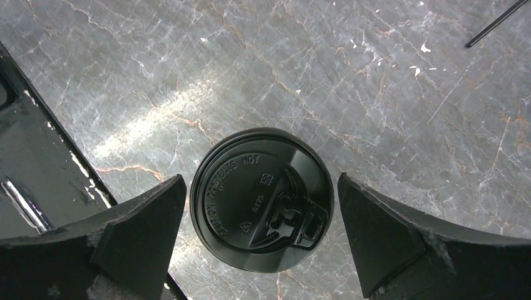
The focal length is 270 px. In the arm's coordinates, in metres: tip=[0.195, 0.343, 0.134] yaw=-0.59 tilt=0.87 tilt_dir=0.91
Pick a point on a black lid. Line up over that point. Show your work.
Black lid: pixel (262, 190)
Spot straight below the gripper: (261, 180)
Error right in the picture ≈ 0.001 m
Error up in the picture ≈ -0.007 m
Picture right, in the arm's axes = (cos(yaw), sin(yaw)) = (cos(-0.59), sin(-0.59)) = (0.831, -0.556)
Picture up, in the arm's axes = (-sin(yaw), cos(yaw)) = (0.556, 0.831)
Move = error right × picture right + error up × picture up = 0.001 × (0.831, -0.556) + (-0.007) × (0.556, 0.831) = (-0.003, -0.006) m
Goal = tip + move = (0.195, 0.343) + (-0.003, -0.006) = (0.192, 0.337) m
Length of the move = √((-0.003)² + (-0.006)²) = 0.007 m
Already lined up (within 0.02 m)? 0.007 < 0.02, so yes
